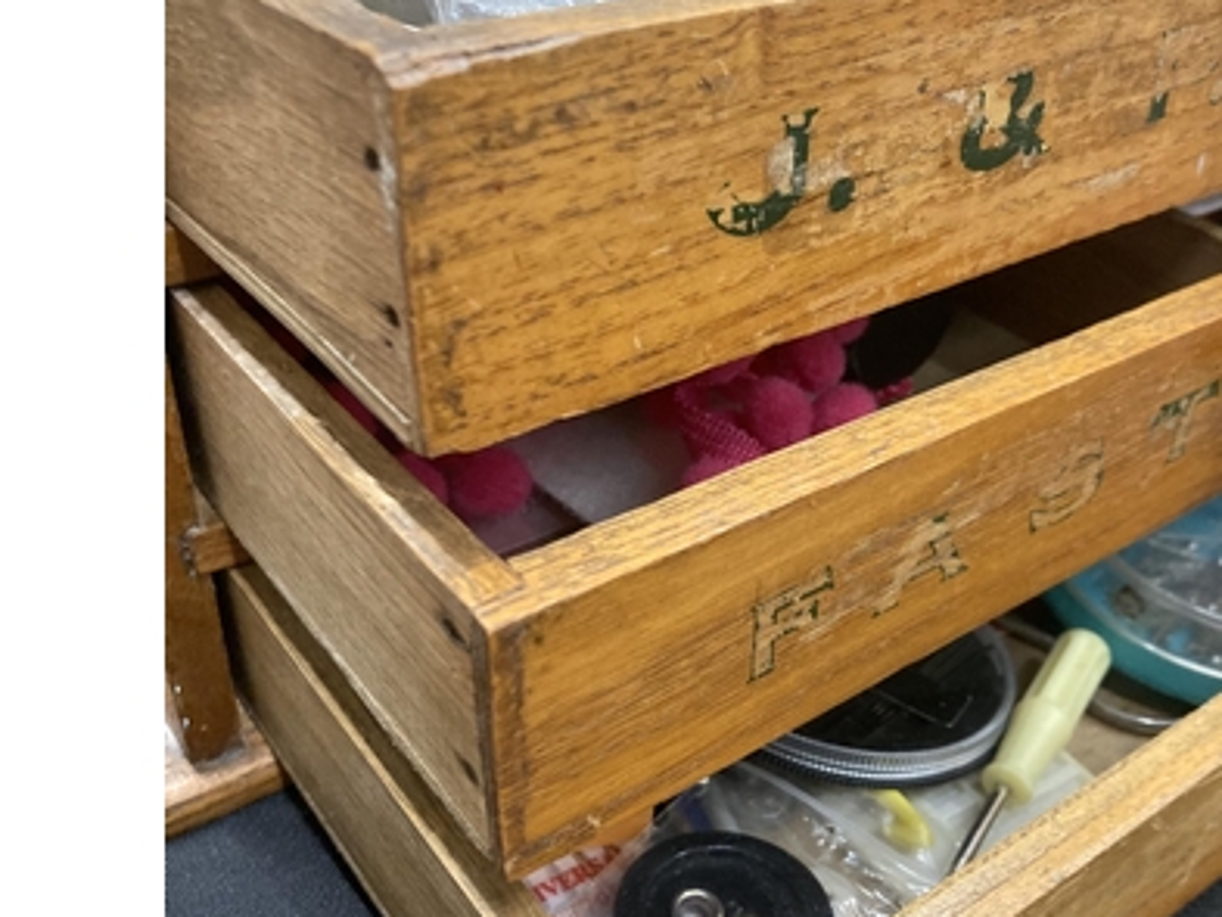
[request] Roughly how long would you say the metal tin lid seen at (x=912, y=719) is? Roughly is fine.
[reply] 3 inches.
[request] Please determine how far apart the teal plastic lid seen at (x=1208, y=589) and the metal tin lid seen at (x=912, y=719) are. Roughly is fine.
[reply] 5 inches.
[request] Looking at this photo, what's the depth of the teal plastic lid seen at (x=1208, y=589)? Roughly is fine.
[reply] 27 inches.
